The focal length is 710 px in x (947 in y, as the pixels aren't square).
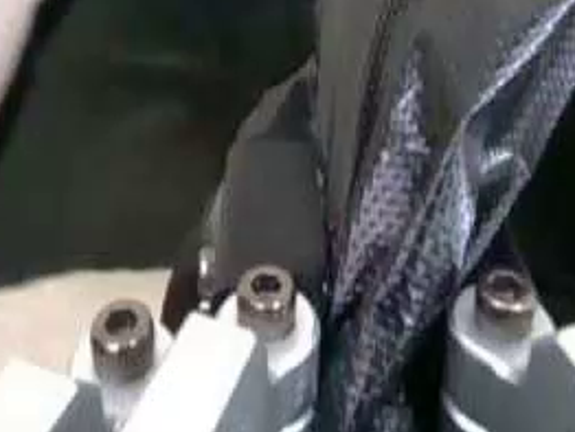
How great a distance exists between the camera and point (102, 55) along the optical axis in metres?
0.27

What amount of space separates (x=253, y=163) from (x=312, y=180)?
0.01m

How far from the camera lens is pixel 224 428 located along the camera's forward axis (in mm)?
77

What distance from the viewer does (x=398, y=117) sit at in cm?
9.8

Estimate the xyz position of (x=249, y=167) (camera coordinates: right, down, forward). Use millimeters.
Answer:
(-6, -6, 118)

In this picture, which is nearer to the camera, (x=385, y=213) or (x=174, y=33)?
(x=385, y=213)

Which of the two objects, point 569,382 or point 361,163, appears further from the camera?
point 361,163

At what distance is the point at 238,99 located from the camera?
1.103 ft

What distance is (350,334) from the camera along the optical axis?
9.9cm

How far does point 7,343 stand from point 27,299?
39 mm

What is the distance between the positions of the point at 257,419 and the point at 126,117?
23.1cm

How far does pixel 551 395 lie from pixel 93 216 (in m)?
0.28

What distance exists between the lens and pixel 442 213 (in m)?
0.09

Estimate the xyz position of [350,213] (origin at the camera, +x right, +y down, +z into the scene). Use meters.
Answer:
(0.009, 0.000, 0.101)

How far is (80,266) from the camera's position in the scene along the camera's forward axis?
0.36 meters

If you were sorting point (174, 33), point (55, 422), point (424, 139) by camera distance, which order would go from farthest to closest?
point (174, 33) > point (424, 139) > point (55, 422)

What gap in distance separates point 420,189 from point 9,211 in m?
0.24

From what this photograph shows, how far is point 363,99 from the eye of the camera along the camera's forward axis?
0.342ft

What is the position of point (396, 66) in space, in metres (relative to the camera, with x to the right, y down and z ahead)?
(0.016, -0.016, 0.101)

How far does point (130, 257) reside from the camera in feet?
1.24

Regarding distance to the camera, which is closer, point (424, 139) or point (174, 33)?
point (424, 139)

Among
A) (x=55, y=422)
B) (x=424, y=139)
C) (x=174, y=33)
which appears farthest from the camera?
(x=174, y=33)

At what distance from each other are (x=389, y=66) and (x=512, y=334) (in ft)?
0.11
